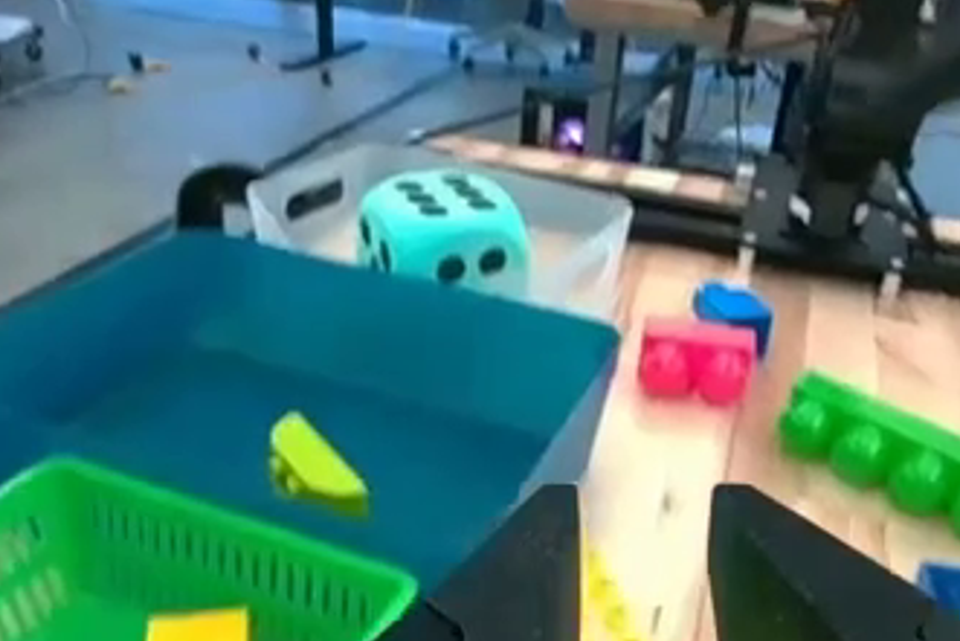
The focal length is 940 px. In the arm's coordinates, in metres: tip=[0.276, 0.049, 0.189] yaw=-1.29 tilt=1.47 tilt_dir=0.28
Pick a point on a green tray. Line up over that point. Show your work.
Green tray: at (21, 596)
Spot straight below the gripper: below the picture
Offset right in the picture ≈ -0.192 m
Offset up in the picture ≈ 0.170 m
Picture right, in the arm's axes = (cos(yaw), sin(yaw)) = (cos(-1.29), sin(-1.29)) = (0.277, -0.961)
Picture up, in the arm's axes = (-sin(yaw), cos(yaw)) = (0.961, 0.277)
Move = offset right * picture right + offset up * picture up = -0.192 * (0.277, -0.961) + 0.170 * (0.961, 0.277) = (0.110, 0.232) m
Goal = tip + move = (0.276, 0.049) + (0.110, 0.232) = (0.386, 0.281) m
Distance to move = sqrt(0.110^2 + 0.232^2) = 0.257 m
Lined up already (within 0.02 m)? 0.257 >= 0.02, so no
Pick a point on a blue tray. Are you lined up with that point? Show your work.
Blue tray: at (137, 372)
Spot straight below the gripper: below the picture
Offset right in the picture ≈ -0.227 m
Offset up in the picture ≈ 0.347 m
Picture right, in the arm's axes = (cos(yaw), sin(yaw)) = (cos(-1.29), sin(-1.29)) = (0.277, -0.961)
Picture up, in the arm's axes = (-sin(yaw), cos(yaw)) = (0.961, 0.277)
Move = offset right * picture right + offset up * picture up = -0.227 * (0.277, -0.961) + 0.347 * (0.961, 0.277) = (0.271, 0.314) m
Goal = tip + move = (0.276, 0.049) + (0.271, 0.314) = (0.547, 0.363) m
Distance to move = sqrt(0.271^2 + 0.314^2) = 0.415 m
Lined up (within 0.02 m)? 0.415 >= 0.02, so no
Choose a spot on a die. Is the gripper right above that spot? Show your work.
Die: at (439, 218)
Spot straight below the gripper: below the picture
Offset right in the picture ≈ -0.076 m
Offset up in the picture ≈ 0.399 m
Picture right, in the arm's axes = (cos(yaw), sin(yaw)) = (cos(-1.29), sin(-1.29)) = (0.277, -0.961)
Picture up, in the arm's axes = (-sin(yaw), cos(yaw)) = (0.961, 0.277)
Move = offset right * picture right + offset up * picture up = -0.076 * (0.277, -0.961) + 0.399 * (0.961, 0.277) = (0.362, 0.184) m
Goal = tip + move = (0.276, 0.049) + (0.362, 0.184) = (0.638, 0.233) m
Distance to move = sqrt(0.362^2 + 0.184^2) = 0.406 m
Lined up (within 0.02 m)? 0.406 >= 0.02, so no
